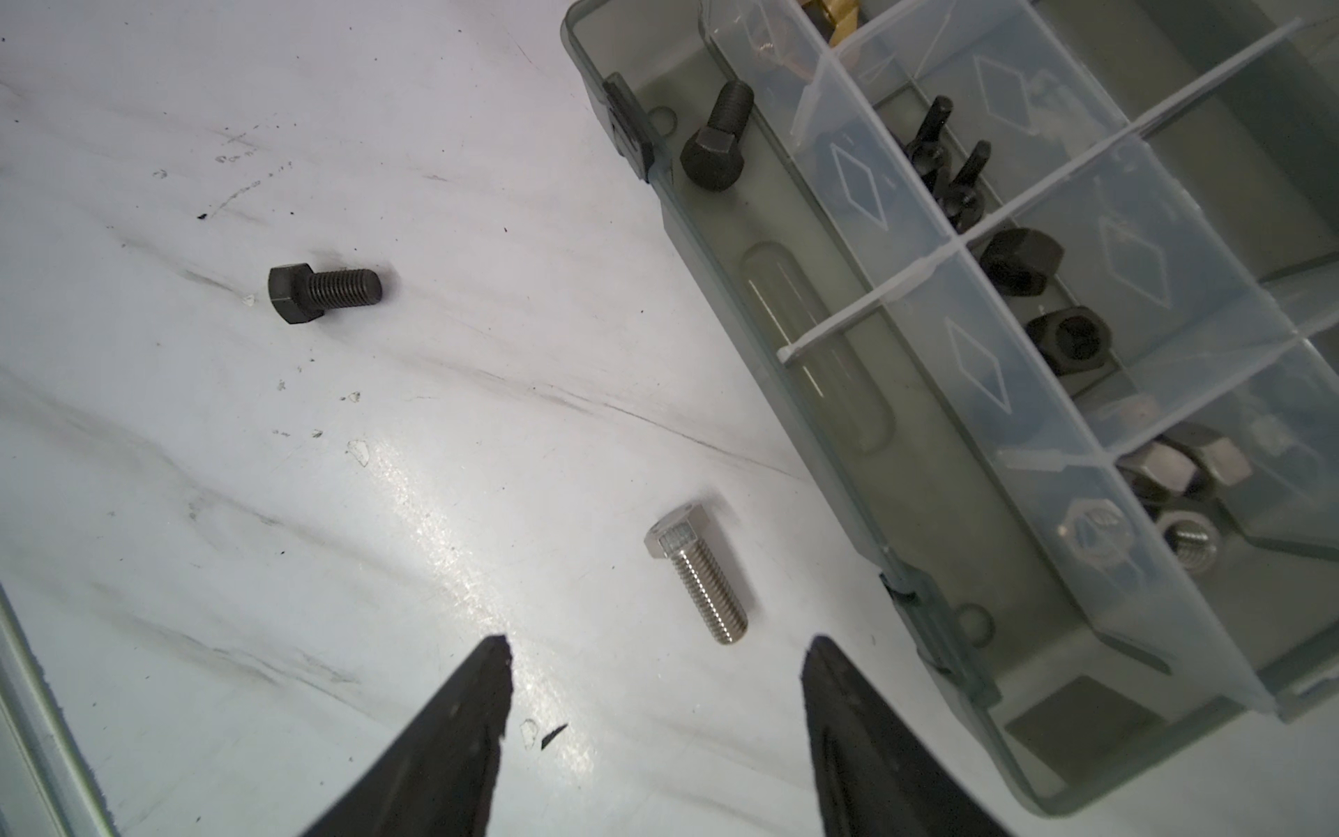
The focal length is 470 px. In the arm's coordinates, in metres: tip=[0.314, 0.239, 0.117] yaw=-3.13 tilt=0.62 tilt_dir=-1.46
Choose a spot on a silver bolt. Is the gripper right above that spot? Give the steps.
Silver bolt: pixel (698, 582)
Going straight down, the gripper lands at: (676, 576)
Gap right in the image ≈ 0.009 m
Gap up in the image ≈ 0.001 m
Image right, in the arm's axes = (cos(yaw), sin(yaw)) = (cos(-3.13), sin(-3.13)) = (-1.000, -0.012)
Image up, in the arm's axes = (-sin(yaw), cos(yaw)) = (0.012, -1.000)
Move = gap right · image right + gap up · image up = 0.009 · (-1.000, -0.012) + 0.001 · (0.012, -1.000) = (-0.009, -0.001) m
New position = tip + move = (0.314, 0.239) + (-0.009, -0.001) = (0.305, 0.238) m
Distance to move = √((-0.009)² + (-0.001)²) = 0.009 m
Lined up (within 0.02 m)? 0.009 < 0.02, so yes
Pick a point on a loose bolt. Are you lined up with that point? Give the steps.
Loose bolt: pixel (321, 289)
Going straight down, the gripper lands at: (676, 576)
Gap right in the image ≈ -0.158 m
Gap up in the image ≈ 0.115 m
Image right, in the arm's axes = (cos(yaw), sin(yaw)) = (cos(-3.13), sin(-3.13)) = (-1.000, -0.012)
Image up, in the arm's axes = (-sin(yaw), cos(yaw)) = (0.012, -1.000)
Move = gap right · image right + gap up · image up = -0.158 · (-1.000, -0.012) + 0.115 · (0.012, -1.000) = (0.159, -0.113) m
New position = tip + move = (0.314, 0.239) + (0.159, -0.113) = (0.473, 0.126) m
Distance to move = √(0.159² + (-0.113)²) = 0.195 m
Lined up (within 0.02 m)? 0.195 ≥ 0.02, so no
